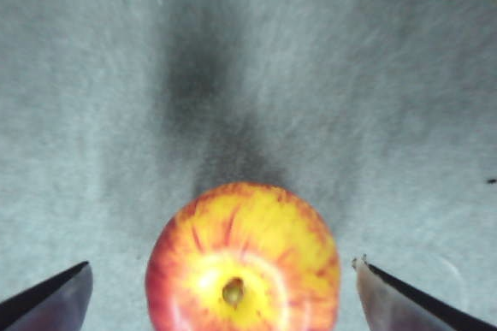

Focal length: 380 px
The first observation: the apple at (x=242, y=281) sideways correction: 0.4 cm right
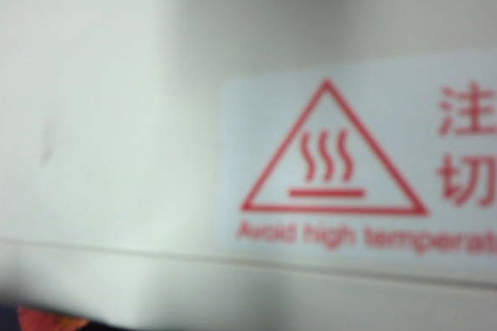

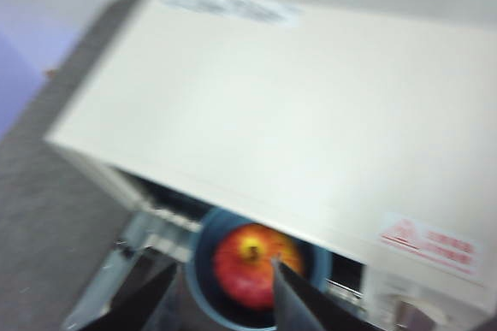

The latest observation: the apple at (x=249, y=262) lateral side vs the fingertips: right
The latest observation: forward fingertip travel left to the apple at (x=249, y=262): 15.1 cm
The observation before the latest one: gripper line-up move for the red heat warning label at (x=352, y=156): 1.8 cm right and 5.7 cm up
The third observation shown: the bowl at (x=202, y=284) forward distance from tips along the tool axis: 15.4 cm
